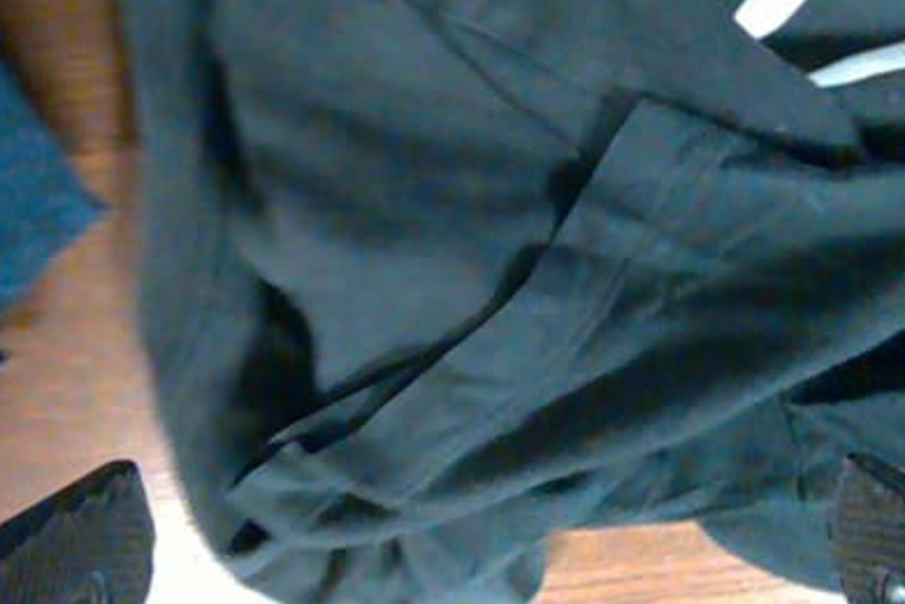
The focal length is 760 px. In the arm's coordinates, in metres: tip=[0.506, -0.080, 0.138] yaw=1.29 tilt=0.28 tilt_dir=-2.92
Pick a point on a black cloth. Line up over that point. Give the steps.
Black cloth: at (574, 272)
Spot straight below the gripper: (547, 278)
Offset right in the image: about 0.006 m
Offset up in the image: about 0.000 m
Image right, in the arm's axes = (cos(yaw), sin(yaw)) = (cos(1.29), sin(1.29)) = (0.277, 0.961)
Image up, in the arm's axes = (-sin(yaw), cos(yaw)) = (-0.961, 0.277)
Move = offset right * image right + offset up * image up = 0.006 * (0.277, 0.961) + 0.000 * (-0.961, 0.277) = (0.002, 0.006) m
Target = tip + move = (0.506, -0.080) + (0.002, 0.006) = (0.508, -0.074) m
Distance to move = sqrt(0.002^2 + 0.006^2) = 0.006 m
Lined up before the move (within 0.02 m)? 0.006 < 0.02, so yes
